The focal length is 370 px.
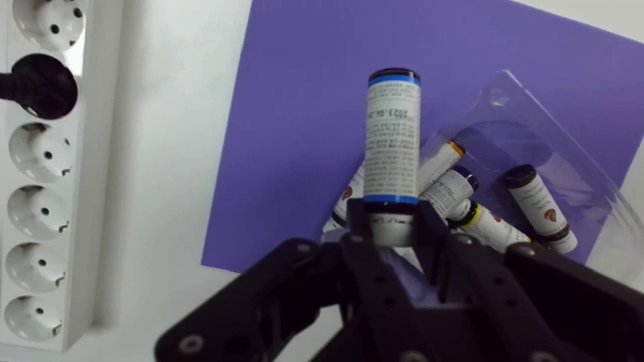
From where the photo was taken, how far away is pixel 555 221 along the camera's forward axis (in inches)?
11.41

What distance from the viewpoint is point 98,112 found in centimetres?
25.2

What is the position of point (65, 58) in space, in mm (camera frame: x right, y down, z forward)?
(-158, -76, 226)

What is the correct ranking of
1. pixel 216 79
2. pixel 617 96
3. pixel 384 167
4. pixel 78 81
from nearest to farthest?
pixel 384 167 < pixel 78 81 < pixel 216 79 < pixel 617 96

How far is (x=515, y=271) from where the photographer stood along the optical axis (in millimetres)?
117

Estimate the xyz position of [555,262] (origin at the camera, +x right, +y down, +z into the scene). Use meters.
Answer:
(0.071, 0.025, 0.114)

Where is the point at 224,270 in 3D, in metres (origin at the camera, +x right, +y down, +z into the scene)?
(-0.084, 0.074, 0.310)

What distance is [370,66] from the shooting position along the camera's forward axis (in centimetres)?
27.4

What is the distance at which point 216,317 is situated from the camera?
8.9 centimetres

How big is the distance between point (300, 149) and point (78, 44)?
0.156 m

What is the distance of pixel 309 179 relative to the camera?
294mm

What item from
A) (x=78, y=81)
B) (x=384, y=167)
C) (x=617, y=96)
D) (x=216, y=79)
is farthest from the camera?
(x=617, y=96)

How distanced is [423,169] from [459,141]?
0.147 feet

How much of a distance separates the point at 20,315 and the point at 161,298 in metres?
0.097

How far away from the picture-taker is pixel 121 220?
29.4 centimetres

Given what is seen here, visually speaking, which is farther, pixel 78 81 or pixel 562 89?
pixel 562 89

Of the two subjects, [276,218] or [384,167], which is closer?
[384,167]

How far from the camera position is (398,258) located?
1.020ft

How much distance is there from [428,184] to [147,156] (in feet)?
0.701

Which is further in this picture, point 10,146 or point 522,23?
point 522,23

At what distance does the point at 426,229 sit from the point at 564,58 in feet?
0.744

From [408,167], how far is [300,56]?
147mm

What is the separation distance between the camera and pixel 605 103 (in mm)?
292
